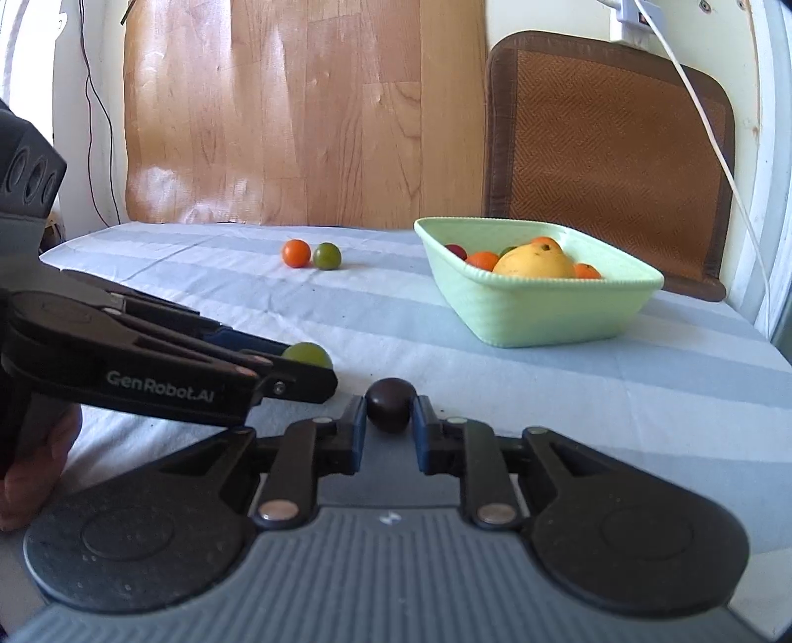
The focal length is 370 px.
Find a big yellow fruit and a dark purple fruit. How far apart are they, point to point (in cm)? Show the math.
Big yellow fruit: at (534, 259), depth ≈ 22.1 cm
Dark purple fruit: at (389, 398), depth ≈ 14.4 cm
Gap in the image plane ≈ 11.6 cm
Depth gap = 22.1 - 14.4 = 7.7 cm
Distance = √(gap in the image plane² + depth gap²) = √(11.6² + 7.7²) = 13.9 cm
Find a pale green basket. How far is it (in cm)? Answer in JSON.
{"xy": [507, 311], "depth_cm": 21.1}
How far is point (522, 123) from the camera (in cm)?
40.5
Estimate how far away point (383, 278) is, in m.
0.34
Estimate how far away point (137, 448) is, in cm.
14.7
